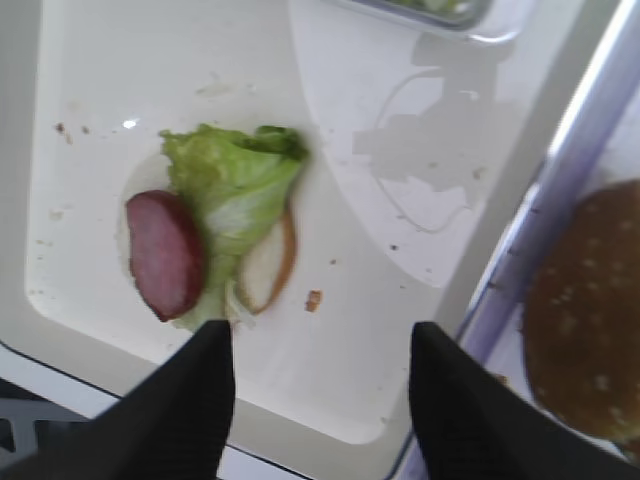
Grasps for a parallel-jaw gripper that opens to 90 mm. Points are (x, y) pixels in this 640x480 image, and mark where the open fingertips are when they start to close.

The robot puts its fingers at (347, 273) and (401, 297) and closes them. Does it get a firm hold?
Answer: No

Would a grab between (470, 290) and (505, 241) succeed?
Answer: No

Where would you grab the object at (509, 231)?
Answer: [[457, 252], [517, 281]]

